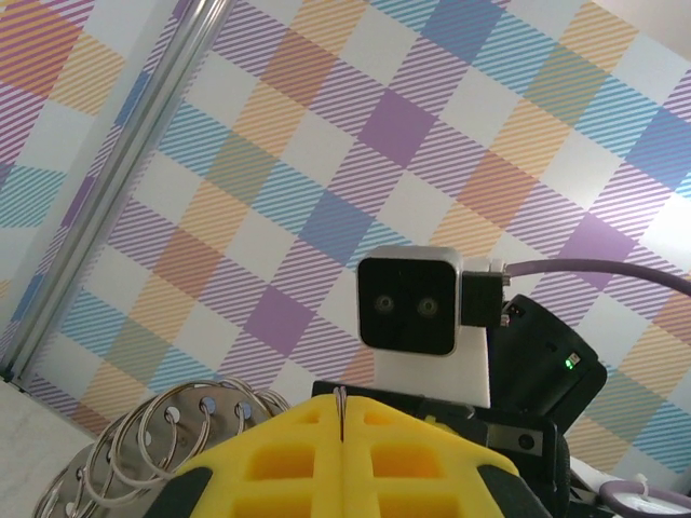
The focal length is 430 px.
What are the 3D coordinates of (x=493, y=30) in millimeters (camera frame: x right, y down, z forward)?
(222, -331, 605)

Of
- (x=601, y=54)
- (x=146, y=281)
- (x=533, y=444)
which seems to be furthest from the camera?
(x=146, y=281)

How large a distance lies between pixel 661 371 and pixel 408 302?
2.208 ft

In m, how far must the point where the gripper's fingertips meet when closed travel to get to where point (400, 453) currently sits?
0.02

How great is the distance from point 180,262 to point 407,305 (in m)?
0.58

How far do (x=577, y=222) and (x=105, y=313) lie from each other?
762mm

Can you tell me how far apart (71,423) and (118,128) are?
1.517 ft

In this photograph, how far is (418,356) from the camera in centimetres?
18.7

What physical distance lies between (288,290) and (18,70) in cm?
42.6

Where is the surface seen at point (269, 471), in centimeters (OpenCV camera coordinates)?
(-1.2, 3.6, 7.2)

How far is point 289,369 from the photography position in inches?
27.11

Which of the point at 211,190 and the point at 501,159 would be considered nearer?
the point at 501,159

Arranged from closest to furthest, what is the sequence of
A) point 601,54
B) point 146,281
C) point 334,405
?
point 334,405
point 601,54
point 146,281

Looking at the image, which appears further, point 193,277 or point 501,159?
point 193,277

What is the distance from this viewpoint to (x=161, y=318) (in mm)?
697

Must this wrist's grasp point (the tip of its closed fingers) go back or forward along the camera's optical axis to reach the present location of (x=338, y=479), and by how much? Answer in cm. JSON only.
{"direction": "back", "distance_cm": 3.1}

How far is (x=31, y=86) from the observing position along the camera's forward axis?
1.510 feet

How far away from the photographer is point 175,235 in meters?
0.68

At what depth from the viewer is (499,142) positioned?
24.51 inches

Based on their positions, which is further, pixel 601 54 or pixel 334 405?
pixel 601 54

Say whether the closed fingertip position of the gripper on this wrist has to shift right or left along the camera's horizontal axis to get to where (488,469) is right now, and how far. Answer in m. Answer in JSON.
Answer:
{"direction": "right", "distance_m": 0.021}

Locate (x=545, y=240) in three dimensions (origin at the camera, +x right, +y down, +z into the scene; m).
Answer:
(0.310, -0.030, 0.633)

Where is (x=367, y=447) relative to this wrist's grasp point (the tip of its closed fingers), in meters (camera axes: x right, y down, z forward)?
(0.004, -0.004, -0.023)

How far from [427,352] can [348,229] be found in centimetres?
48.9

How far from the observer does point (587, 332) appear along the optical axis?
25.32 inches

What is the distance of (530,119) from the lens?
2.016 feet

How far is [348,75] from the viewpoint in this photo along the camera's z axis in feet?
2.07
